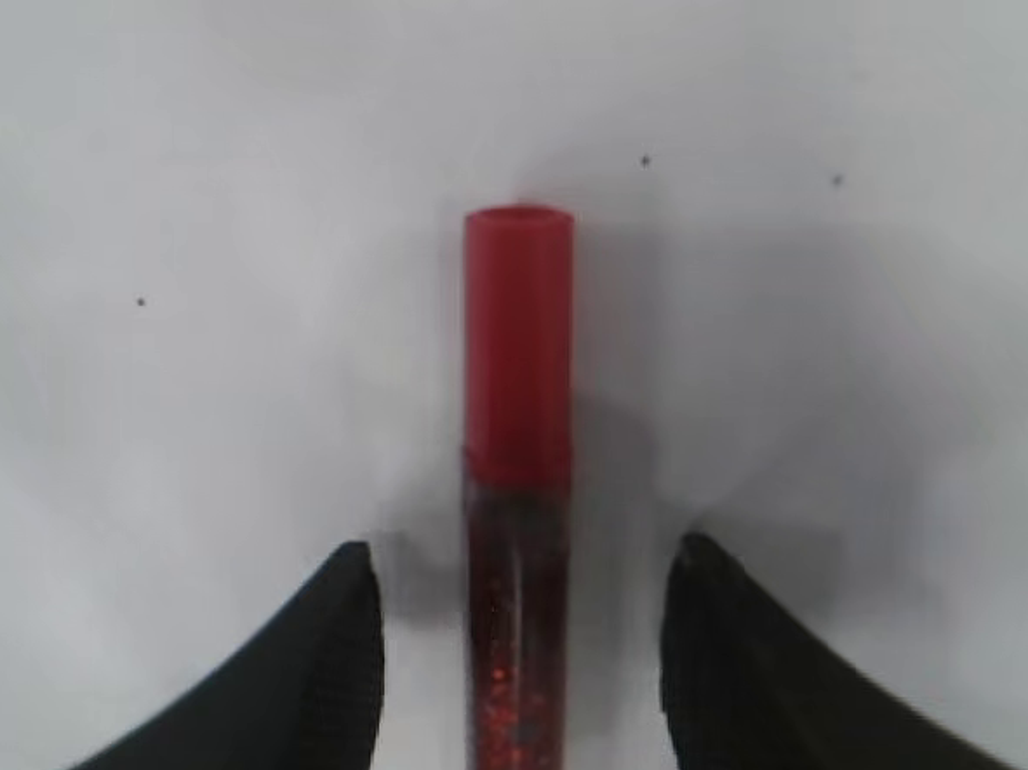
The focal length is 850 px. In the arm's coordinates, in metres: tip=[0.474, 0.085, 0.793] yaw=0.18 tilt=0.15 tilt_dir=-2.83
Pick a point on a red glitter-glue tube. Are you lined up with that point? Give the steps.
Red glitter-glue tube: at (519, 522)
Spot straight below the gripper: (517, 563)
Error right in the picture ≈ 0.002 m
Error up in the picture ≈ 0.015 m
Picture right, in the arm's axes = (cos(yaw), sin(yaw)) = (cos(0.18), sin(0.18)) = (0.984, 0.179)
Picture up, in the arm's axes = (-sin(yaw), cos(yaw)) = (-0.179, 0.984)
Move = error right × picture right + error up × picture up = 0.002 × (0.984, 0.179) + 0.015 × (-0.179, 0.984) = (-0.001, 0.015) m
Target = tip + move = (0.474, 0.085) + (-0.001, 0.015) = (0.473, 0.100) m
Length of the move = √((-0.001)² + 0.015²) = 0.015 m
Lined up (within 0.02 m)? 0.015 < 0.02, so yes
